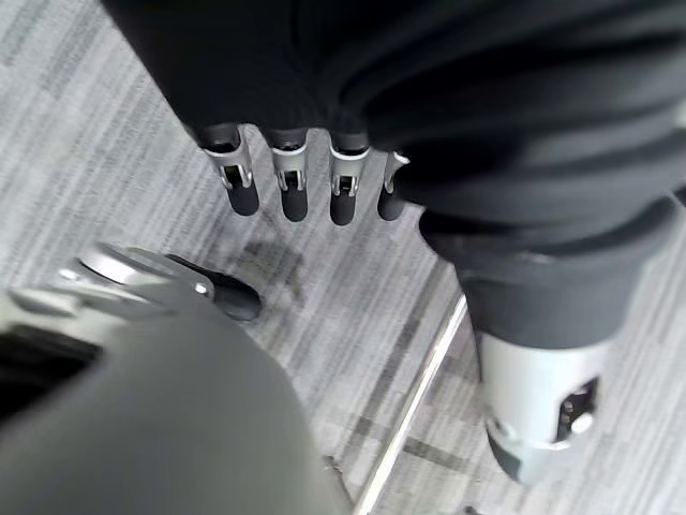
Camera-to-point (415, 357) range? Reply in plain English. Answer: In camera coordinates, point (415, 357) has a depth of 71.4 centimeters.
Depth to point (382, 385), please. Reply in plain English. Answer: Point (382, 385) is at a depth of 69.9 centimeters.
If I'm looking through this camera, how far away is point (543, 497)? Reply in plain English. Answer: In camera coordinates, point (543, 497) has a depth of 87.2 centimeters.
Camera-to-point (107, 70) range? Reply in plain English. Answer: The depth of point (107, 70) is 50.7 centimeters.
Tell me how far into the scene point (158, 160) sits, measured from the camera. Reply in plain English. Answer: The depth of point (158, 160) is 53.8 centimeters.
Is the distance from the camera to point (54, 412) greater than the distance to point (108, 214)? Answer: No.
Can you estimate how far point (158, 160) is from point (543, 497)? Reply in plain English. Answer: As the crow flies, point (543, 497) to point (158, 160) is 116.5 centimeters.
